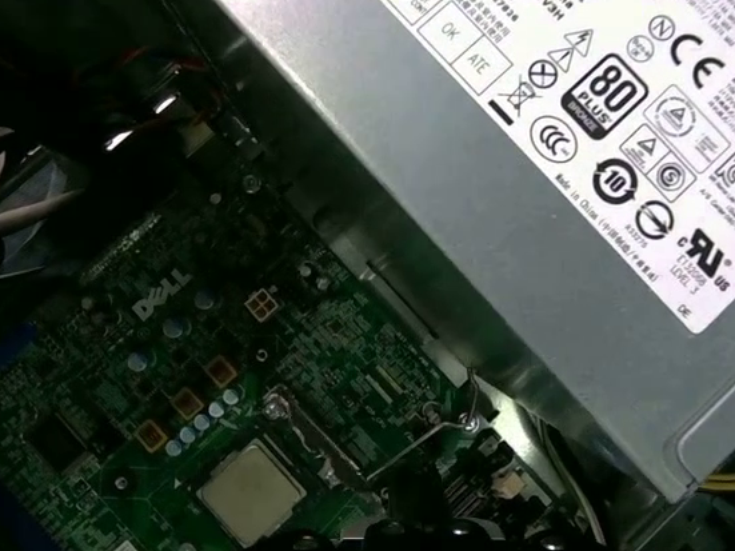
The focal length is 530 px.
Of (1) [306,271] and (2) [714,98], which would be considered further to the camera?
(1) [306,271]

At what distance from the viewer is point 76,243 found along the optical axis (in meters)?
0.161

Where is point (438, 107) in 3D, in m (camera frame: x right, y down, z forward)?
(0.011, -0.025, 0.078)

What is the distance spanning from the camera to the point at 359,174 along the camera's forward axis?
0.286 feet

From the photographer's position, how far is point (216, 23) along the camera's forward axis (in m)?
0.093

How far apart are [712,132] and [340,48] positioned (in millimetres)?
58

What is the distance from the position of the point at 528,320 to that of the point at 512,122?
30 millimetres

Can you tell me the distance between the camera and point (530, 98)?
7.8 centimetres

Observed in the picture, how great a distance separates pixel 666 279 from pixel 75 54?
5.88 inches

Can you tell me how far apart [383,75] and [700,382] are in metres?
0.066

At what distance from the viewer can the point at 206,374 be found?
0.215 meters

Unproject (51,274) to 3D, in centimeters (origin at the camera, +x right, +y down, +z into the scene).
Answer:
(-9.8, 0.0, 16.4)

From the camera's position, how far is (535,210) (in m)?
0.078

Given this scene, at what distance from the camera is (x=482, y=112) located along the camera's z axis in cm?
7.8

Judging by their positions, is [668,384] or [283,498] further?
[283,498]

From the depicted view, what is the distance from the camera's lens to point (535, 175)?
3.07 inches

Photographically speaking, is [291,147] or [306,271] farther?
[306,271]

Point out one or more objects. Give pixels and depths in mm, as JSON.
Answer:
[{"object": "grey power supply", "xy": [551, 116], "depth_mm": 78}]
